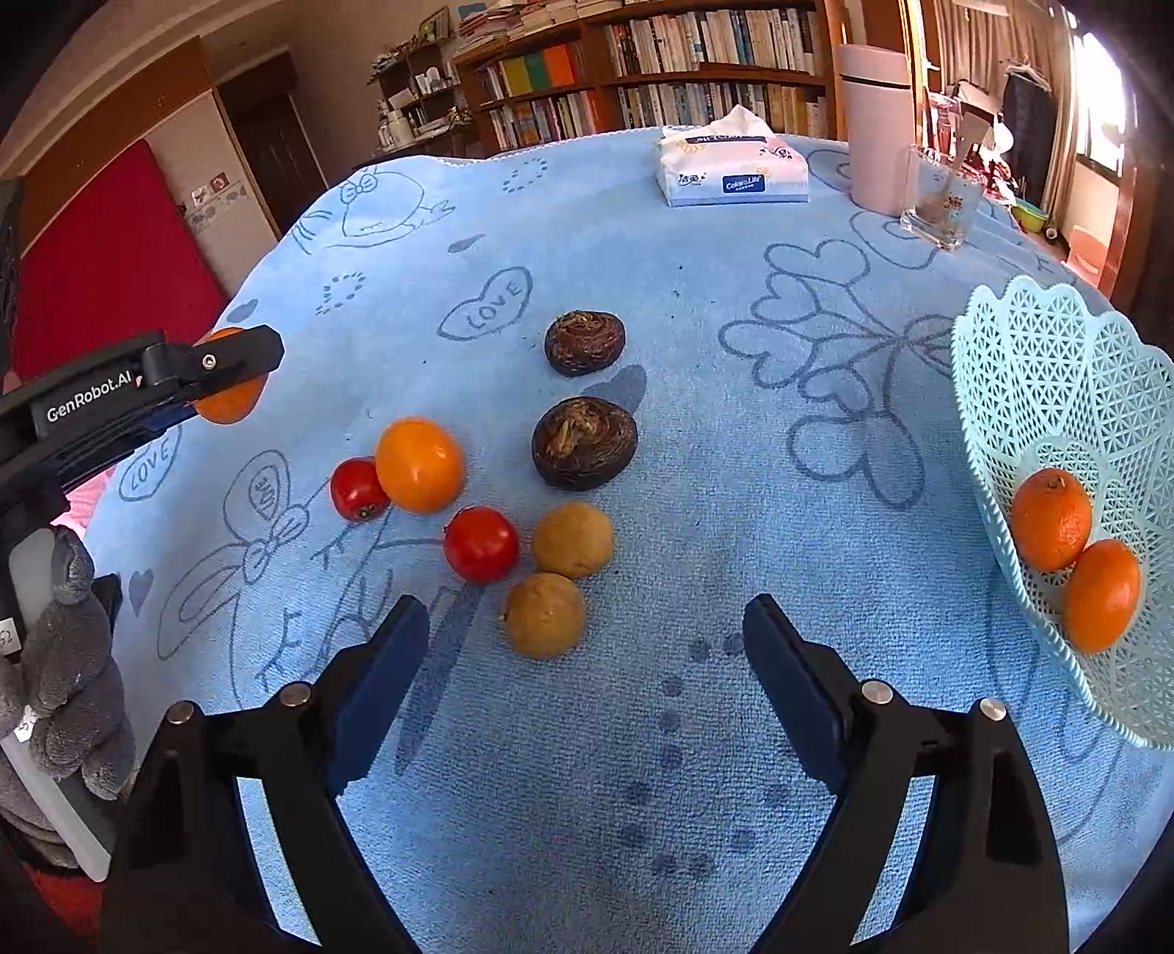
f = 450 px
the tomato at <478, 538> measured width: 2.8 centimetres
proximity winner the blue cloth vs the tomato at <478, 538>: the blue cloth
